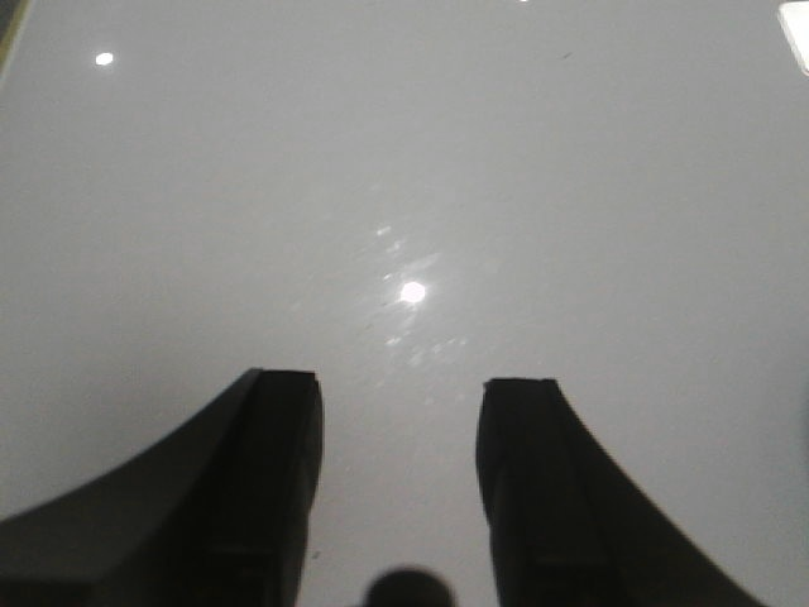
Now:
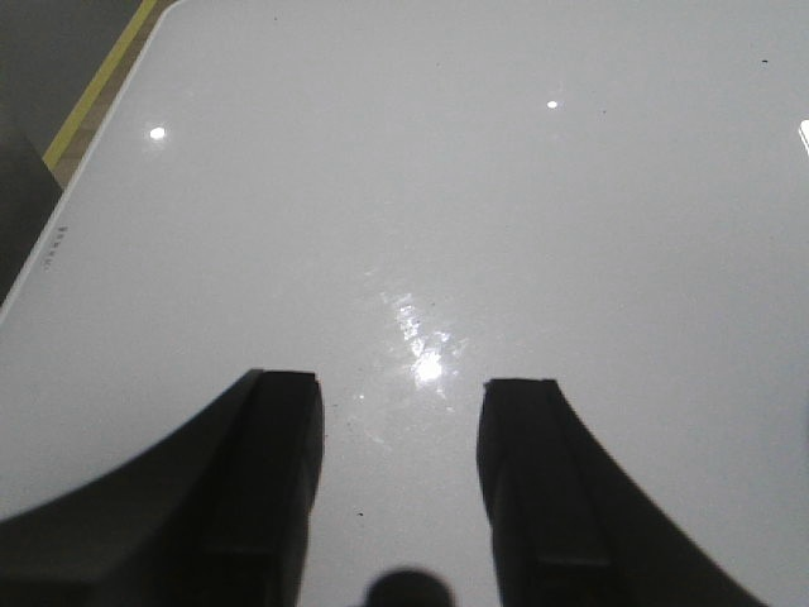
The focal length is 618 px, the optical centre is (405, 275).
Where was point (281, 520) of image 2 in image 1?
on the gripper
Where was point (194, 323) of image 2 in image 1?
[93, 350]
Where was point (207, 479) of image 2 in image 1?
on the gripper
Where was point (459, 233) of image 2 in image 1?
[393, 218]
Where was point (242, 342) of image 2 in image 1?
[150, 371]
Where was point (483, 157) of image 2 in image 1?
[418, 119]
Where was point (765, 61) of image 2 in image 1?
out of view
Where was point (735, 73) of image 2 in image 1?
out of view
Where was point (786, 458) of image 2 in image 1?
[759, 473]
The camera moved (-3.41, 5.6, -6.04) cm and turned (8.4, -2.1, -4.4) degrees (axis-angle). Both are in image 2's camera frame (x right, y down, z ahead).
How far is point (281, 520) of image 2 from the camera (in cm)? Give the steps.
Match in image 1: it moves with the camera, so can't triangulate
Depth by eye ≈ 8.0 cm
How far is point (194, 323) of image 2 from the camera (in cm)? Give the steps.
Match in image 1: (93, 350)
Lens distortion: small
Without the rotation = (93, 350) rotated by (-8.4, 2.1, 4.4) degrees = (105, 418)
Shift in y = 418 − 323 = 95 px
Pixels from centre = 418 − 275 = 143 px
Depth = (focal length × move down − pixels from centre × move ahead) / shift = (618 × 5.6 − 143 × (-6.04)) / 95 = (3460.8 − (-863.72)) / 95 = 4324.52 / 95 = 45.5 cm
